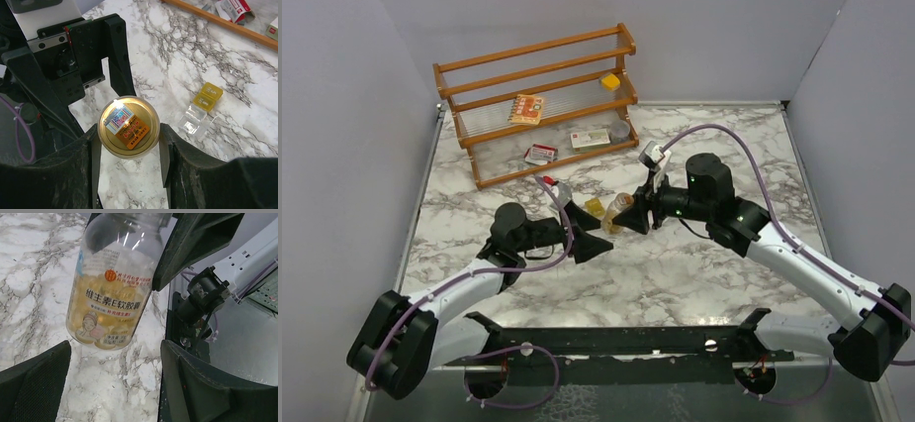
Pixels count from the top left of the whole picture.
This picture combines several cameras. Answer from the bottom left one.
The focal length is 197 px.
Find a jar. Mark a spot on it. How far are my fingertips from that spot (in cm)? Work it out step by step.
Where the fingertips would meet: at (115, 344), depth ≈ 14.9 cm
Jar: at (113, 292), depth ≈ 10.7 cm
Forward = object depth - fingertip depth = 10.7 - 14.9 = -4.2 cm
Right of the fingertips ≈ 0.1 cm
Down from the fingertips ≈ -3.3 cm
Distance = sqrt(forward^2 + right^2 + down^2) = sqrt((-4.2)^2 + 0.1^2 + (-3.3)^2) = 5.3 cm
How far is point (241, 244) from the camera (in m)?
0.67
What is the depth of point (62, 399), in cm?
28.8
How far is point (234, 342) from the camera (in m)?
0.58
